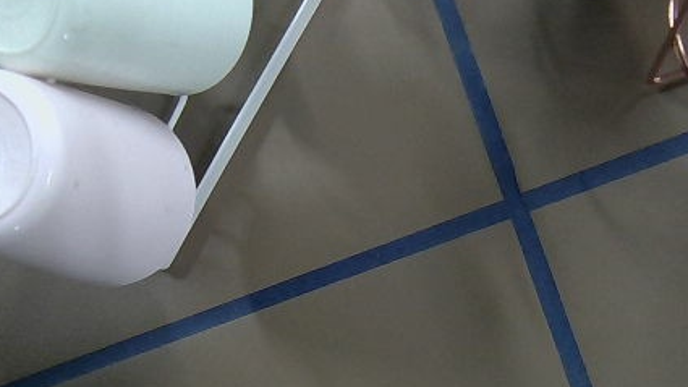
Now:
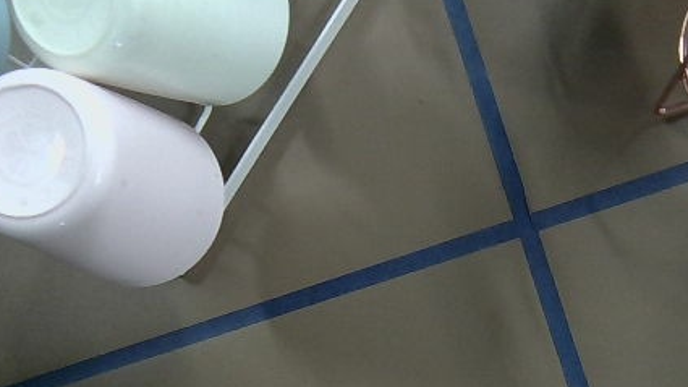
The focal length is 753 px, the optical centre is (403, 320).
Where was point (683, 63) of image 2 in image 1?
[674, 29]
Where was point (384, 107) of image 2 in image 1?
[365, 88]
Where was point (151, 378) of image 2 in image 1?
[140, 375]
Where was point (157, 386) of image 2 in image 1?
[147, 383]
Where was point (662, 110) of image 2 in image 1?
[657, 79]
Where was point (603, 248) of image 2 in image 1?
[597, 227]
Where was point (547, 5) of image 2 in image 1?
out of view
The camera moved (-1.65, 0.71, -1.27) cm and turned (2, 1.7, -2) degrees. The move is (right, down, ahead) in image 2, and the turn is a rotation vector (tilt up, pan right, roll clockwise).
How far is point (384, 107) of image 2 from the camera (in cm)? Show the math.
Match in image 1: (365, 88)
Lens distortion: small
Without the rotation = (365, 88) rotated by (-2, -1.7, 2) degrees = (351, 115)
Disparity in x = 351 - 384 = -33 px
Pixels from centre = 351 - 403 = -52 px
Depth = (focal length * move right - pixels from centre * move ahead) / disparity = (753 * (-1.65) - (-52) * (-1.27)) / (-33) = (-1242.45 - 66.04) / (-33) = -1308.49 / (-33) = 39.7 cm
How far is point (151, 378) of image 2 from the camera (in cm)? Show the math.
Match in image 1: (140, 375)
Lens distortion: small
Without the rotation = (140, 375) rotated by (-2, -1.7, 2) degrees = (112, 393)
Disparity in x = 112 - 151 = -39 px
Pixels from centre = 112 - 403 = -291 px
Depth = (focal length * move right - pixels from centre * move ahead) / disparity = (753 * (-1.65) - (-291) * (-1.27)) / (-39) = (-1242.45 - 369.57) / (-39) = -1612.02 / (-39) = 41.3 cm
